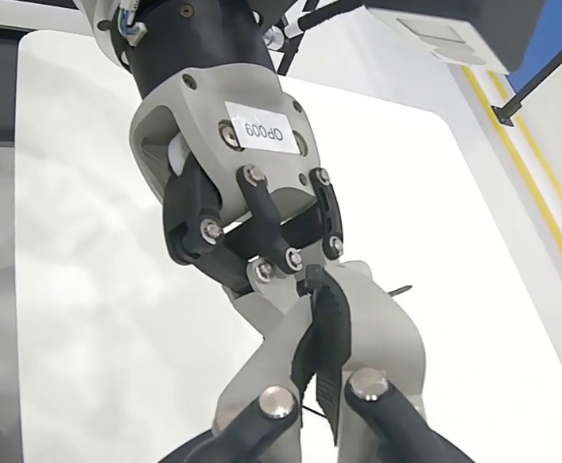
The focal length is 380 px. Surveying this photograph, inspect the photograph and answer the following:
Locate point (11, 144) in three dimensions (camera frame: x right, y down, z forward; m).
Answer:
(-0.554, -0.174, 0.868)

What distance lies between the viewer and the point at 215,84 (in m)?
0.145

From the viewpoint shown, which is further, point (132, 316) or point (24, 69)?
point (24, 69)

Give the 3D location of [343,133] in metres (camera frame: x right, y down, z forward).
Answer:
(0.077, -0.123, 0.505)

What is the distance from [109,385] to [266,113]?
21.9 centimetres

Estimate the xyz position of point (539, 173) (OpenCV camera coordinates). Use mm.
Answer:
(1160, -267, 1651)

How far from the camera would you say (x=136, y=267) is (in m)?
0.320

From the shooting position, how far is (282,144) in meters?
0.162

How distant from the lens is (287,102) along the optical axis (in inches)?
6.81

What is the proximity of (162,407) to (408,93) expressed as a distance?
1.646 meters

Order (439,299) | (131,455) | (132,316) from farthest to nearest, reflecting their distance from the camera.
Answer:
(439,299)
(132,316)
(131,455)

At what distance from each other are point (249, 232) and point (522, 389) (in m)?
0.439

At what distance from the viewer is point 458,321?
42.7 cm

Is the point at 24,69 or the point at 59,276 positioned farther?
the point at 24,69

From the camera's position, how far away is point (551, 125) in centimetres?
159.4

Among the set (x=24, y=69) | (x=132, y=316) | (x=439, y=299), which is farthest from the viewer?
(x=439, y=299)

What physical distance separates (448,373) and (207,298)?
10.38 inches

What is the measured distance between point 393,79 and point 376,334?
1.745 meters

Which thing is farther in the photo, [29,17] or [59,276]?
[29,17]

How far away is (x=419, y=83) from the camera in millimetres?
1712

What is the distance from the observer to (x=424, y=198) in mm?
511

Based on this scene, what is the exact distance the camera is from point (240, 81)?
0.152m

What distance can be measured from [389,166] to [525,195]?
58.83 inches
